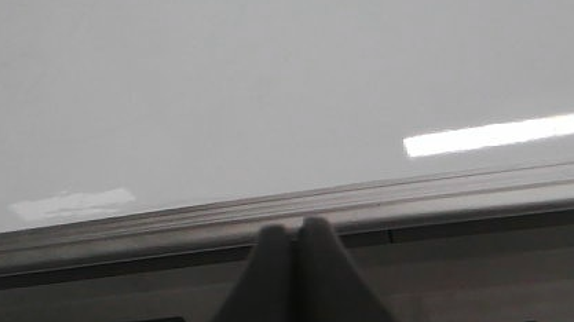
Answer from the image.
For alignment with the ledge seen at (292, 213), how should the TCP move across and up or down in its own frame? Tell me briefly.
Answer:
Move the gripper 0.001 m left and 0.091 m down.
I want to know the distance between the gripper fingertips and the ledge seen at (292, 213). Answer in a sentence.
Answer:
Distance from the claw tips to the ledge seen at (292, 213) is estimated at 0.193 m.
